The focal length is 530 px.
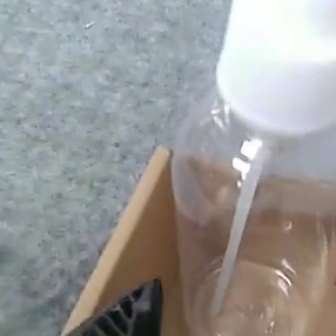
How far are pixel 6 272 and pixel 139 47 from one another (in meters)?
0.128

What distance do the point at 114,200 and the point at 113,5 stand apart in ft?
0.397

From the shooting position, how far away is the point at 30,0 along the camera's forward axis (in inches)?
11.56

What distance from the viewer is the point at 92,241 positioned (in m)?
0.211

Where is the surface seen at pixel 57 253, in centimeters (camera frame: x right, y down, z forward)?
(-4.3, 3.3, 20.9)

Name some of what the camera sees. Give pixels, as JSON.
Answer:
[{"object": "bottle", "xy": [270, 229]}]

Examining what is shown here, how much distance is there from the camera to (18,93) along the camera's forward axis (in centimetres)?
25.7

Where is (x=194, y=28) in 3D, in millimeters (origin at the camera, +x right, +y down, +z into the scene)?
(14, -73, 281)

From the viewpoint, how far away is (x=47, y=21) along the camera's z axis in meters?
0.284

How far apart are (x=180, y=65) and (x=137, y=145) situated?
54 mm

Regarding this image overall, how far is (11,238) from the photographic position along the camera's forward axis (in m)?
0.214

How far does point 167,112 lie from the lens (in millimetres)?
246

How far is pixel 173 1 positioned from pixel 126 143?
9.9 centimetres

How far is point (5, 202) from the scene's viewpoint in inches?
8.78

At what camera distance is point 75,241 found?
0.694ft

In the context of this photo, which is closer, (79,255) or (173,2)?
(79,255)
